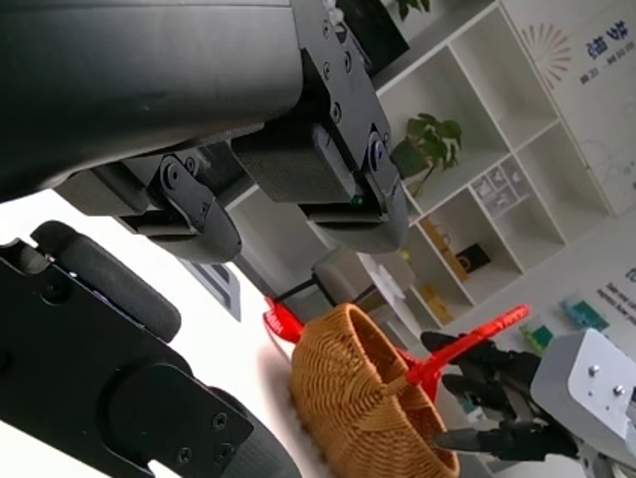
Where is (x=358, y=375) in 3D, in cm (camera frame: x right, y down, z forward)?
(3.3, 11.2, 48.4)

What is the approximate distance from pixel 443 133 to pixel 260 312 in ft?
11.25

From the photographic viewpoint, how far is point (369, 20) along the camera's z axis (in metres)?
3.54

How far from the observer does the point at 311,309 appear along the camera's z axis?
12.158ft

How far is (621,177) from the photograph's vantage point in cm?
383.8

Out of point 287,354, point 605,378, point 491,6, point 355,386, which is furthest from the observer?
point 491,6

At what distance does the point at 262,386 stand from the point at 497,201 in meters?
3.72

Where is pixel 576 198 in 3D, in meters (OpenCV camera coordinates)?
(1.727, -0.265, 4.080)

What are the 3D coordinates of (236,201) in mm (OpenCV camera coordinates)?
(-521, -233, 3820)

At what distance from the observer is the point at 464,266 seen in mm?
4256

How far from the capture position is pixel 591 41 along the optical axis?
3520 millimetres

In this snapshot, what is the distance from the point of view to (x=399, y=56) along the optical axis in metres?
3.66

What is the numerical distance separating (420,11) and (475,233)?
59.08 inches

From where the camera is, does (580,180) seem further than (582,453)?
Yes

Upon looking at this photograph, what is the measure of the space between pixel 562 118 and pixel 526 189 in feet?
1.76

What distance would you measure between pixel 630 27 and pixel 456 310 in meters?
2.00

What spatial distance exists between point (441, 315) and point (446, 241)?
20.28 inches

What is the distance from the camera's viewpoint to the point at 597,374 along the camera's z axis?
34.8 cm

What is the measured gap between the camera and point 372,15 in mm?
3530

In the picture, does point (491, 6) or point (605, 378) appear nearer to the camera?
point (605, 378)

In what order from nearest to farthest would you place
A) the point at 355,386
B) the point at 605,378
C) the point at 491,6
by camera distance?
the point at 605,378 < the point at 355,386 < the point at 491,6

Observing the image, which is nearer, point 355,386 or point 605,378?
point 605,378

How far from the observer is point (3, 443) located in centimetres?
23.0
